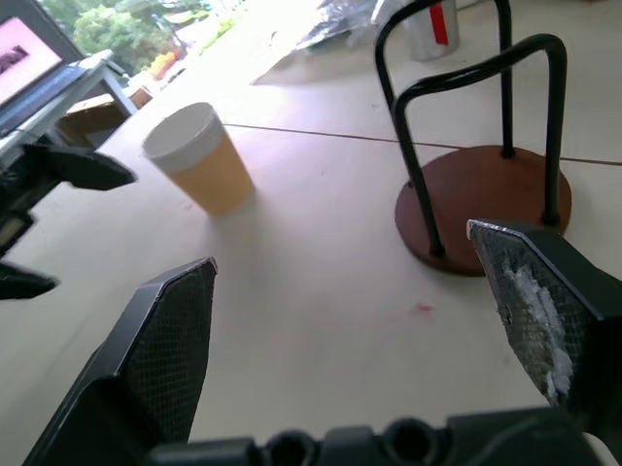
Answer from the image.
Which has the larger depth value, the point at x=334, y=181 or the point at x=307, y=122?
Of the point at x=334, y=181 and the point at x=307, y=122, the one with the larger depth is the point at x=307, y=122.
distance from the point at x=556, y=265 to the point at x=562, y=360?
The distance of the point at x=556, y=265 from the point at x=562, y=360 is about 1.6 cm.
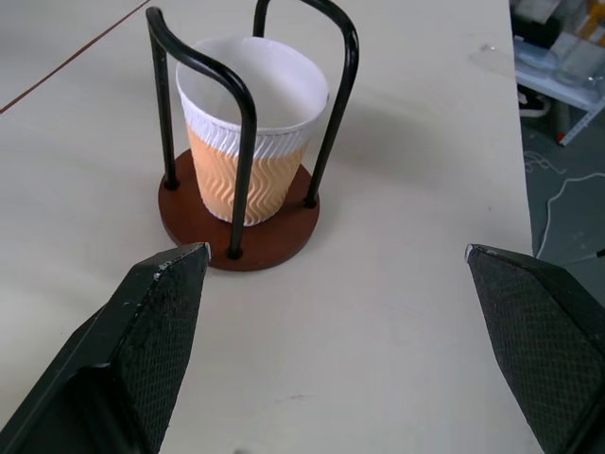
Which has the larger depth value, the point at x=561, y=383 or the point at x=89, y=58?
Of the point at x=561, y=383 and the point at x=89, y=58, the one with the larger depth is the point at x=89, y=58.
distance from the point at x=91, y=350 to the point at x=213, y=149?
The distance of the point at x=91, y=350 from the point at x=213, y=149 is about 12.9 cm.
